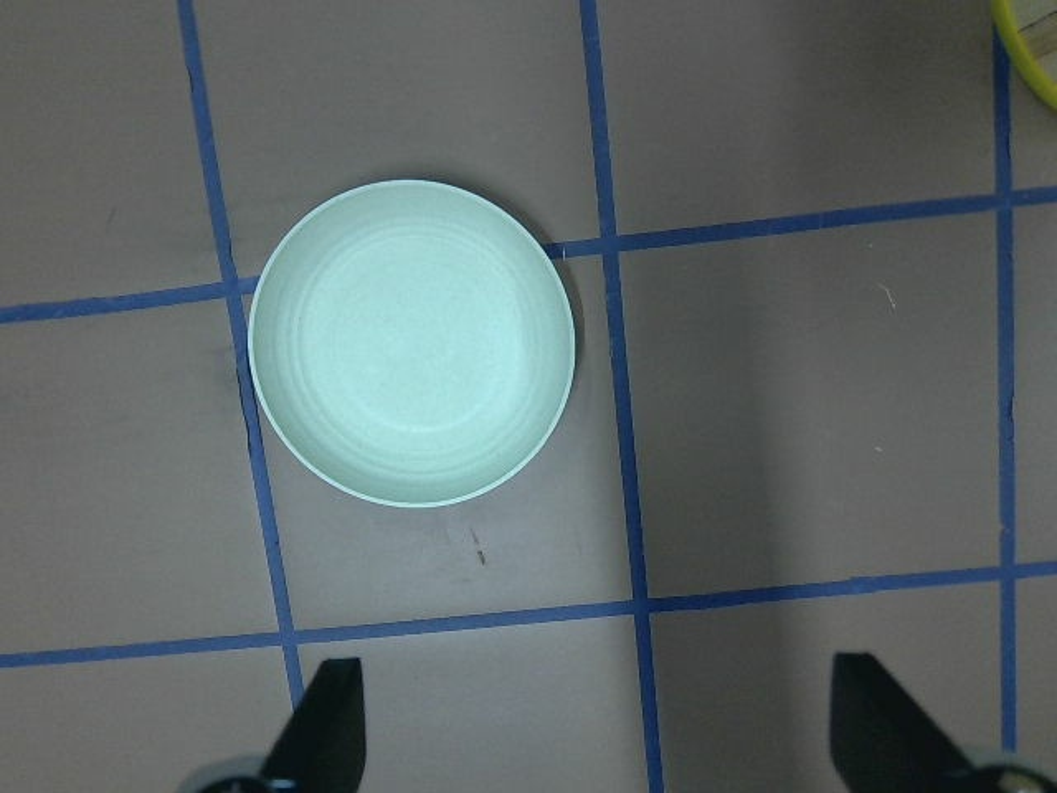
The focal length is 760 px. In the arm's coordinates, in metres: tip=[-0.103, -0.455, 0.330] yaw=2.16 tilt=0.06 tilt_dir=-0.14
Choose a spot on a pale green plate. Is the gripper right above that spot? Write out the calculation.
Pale green plate: pixel (413, 347)
Where the gripper would land: (572, 410)
Error right in the picture: about -0.101 m
Error up in the picture: about 0.042 m
Picture right, in the arm's axes = (cos(yaw), sin(yaw)) = (cos(2.16), sin(2.16)) = (-0.556, 0.831)
Picture up, in the arm's axes = (-sin(yaw), cos(yaw)) = (-0.831, -0.556)
Move = error right * picture right + error up * picture up = -0.101 * (-0.556, 0.831) + 0.042 * (-0.831, -0.556) = (0.021, -0.107) m
Goal = tip + move = (-0.103, -0.455) + (0.021, -0.107) = (-0.082, -0.562) m
Length of the move = sqrt(0.021^2 + (-0.107)^2) = 0.109 m
Lined up (within 0.02 m)? 0.109 >= 0.02, so no
